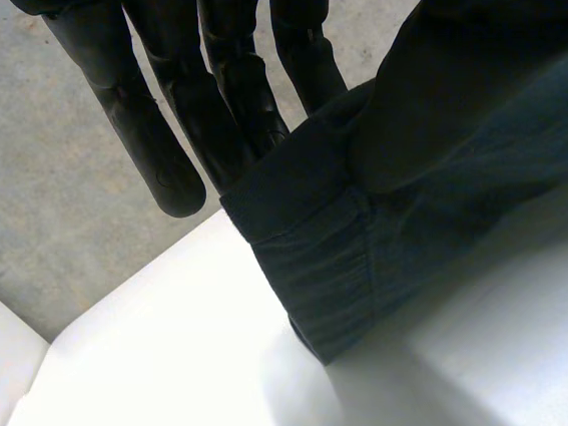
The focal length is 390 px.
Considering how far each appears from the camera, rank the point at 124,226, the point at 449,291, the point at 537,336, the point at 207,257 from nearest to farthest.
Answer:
the point at 537,336 < the point at 449,291 < the point at 207,257 < the point at 124,226

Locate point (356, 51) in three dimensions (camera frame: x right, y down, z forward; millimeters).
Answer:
(139, -310, 751)

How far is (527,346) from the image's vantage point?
0.200 meters

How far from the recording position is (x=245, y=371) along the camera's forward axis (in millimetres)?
303

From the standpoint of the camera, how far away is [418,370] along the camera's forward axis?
0.223 m

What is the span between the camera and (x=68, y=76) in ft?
2.005

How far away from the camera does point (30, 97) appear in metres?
0.602

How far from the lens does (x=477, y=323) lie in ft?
0.743

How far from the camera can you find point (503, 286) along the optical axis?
0.236m

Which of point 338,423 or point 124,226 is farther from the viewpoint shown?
point 124,226

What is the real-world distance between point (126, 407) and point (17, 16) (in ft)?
1.888

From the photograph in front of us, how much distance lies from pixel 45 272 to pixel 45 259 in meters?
0.023

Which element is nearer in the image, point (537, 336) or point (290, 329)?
point (537, 336)

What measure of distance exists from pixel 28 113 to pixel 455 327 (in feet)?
2.173

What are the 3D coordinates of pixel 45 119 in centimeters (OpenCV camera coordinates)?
(-37.7, -14.8, 61.4)

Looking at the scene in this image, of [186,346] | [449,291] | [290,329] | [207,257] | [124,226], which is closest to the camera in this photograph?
[449,291]

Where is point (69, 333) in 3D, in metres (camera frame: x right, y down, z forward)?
(-0.356, 0.200, 0.648)

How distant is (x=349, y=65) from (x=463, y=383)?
0.664m

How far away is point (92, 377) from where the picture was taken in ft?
1.482

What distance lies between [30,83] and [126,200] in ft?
0.752

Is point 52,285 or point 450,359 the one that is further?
point 52,285

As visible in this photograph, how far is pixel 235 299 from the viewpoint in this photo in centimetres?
40.3

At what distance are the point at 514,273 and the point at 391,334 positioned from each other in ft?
0.275
